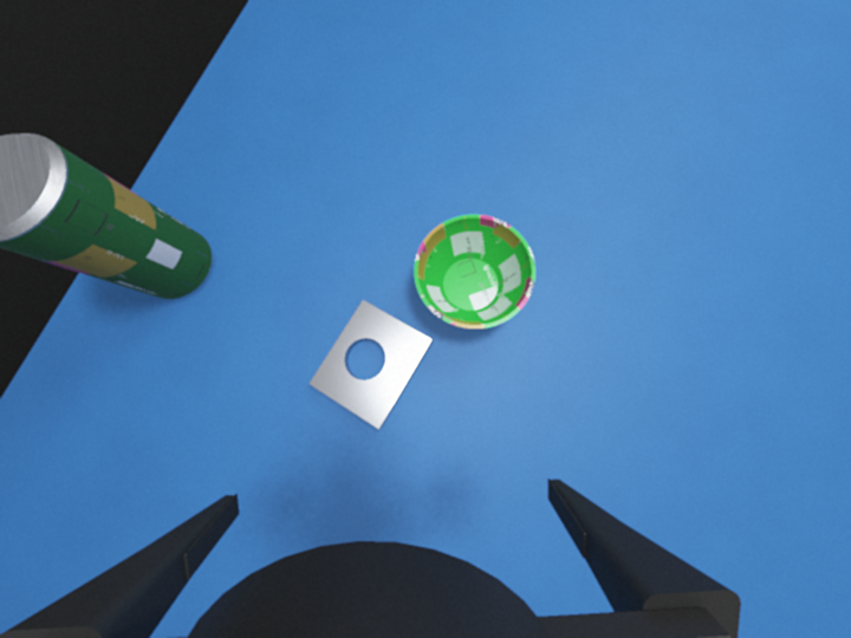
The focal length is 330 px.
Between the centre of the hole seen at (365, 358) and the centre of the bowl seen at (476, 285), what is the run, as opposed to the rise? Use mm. 105
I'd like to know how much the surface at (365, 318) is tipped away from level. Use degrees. 0
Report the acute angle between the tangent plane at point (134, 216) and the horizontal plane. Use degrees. 90
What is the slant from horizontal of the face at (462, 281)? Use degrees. 0
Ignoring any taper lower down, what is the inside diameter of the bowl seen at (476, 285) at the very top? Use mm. 82
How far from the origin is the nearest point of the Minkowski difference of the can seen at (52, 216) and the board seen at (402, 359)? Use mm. 132
